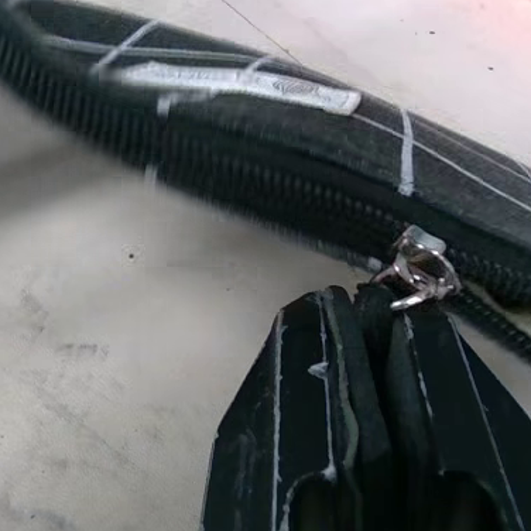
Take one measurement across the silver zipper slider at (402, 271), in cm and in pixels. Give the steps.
Real span ~ 1.1 cm
Edges: (376, 282), (443, 255)
Span in the image = sqrt((443 - 376)**2 + (282 - 255)**2) = 72 px
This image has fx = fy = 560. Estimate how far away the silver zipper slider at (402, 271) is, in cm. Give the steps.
Depth = focal length * real span / span in the image = 560 * 1.1 / 72 = 8.6 cm
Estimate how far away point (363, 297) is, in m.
0.086
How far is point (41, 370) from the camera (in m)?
0.143
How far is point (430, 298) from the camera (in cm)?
8.2
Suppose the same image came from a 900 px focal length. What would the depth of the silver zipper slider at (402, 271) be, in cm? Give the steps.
Depth = focal length * real span / span in the image = 900 * 1.1 / 72 = 13.8 cm
